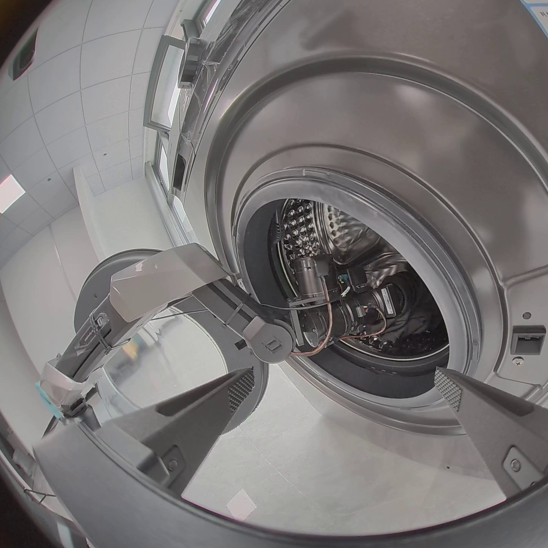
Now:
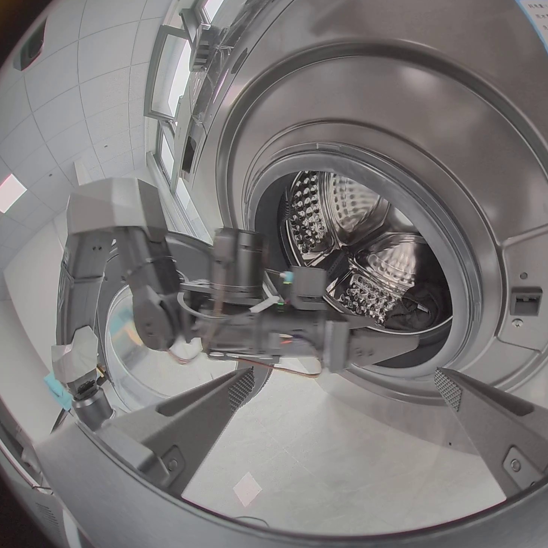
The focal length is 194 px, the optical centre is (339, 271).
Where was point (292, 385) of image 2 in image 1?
[286, 405]
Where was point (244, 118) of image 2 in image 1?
[231, 139]
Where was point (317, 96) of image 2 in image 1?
[303, 117]
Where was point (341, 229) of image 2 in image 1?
[336, 247]
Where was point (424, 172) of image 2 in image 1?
[419, 204]
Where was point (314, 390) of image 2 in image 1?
[308, 412]
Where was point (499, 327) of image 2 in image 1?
[498, 363]
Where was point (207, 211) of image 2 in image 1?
[199, 228]
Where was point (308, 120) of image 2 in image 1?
[294, 143]
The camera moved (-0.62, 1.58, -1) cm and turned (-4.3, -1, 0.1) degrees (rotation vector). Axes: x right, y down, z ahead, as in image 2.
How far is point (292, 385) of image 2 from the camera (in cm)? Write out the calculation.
Match in image 1: (286, 405)
Lens distortion: too large to triangulate
Depth ≈ 68.8 cm
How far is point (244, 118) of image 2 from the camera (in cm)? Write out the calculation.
Match in image 1: (231, 139)
Lens distortion: too large to triangulate
Depth ≈ 15.2 cm
